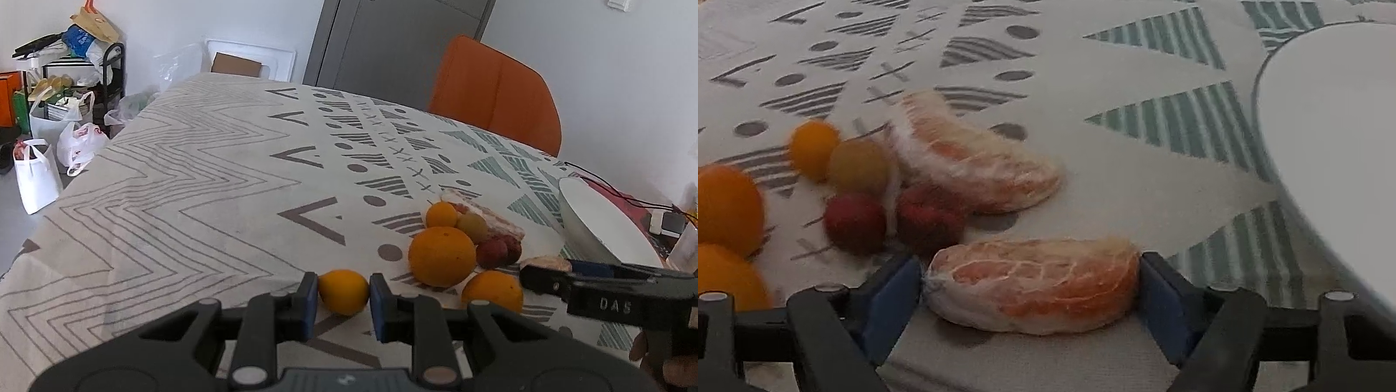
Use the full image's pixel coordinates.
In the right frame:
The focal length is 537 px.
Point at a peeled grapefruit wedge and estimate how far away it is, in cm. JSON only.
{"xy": [1033, 284], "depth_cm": 14.1}
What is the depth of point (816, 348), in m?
0.072
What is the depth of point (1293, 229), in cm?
17.3
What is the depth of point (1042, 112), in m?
0.238
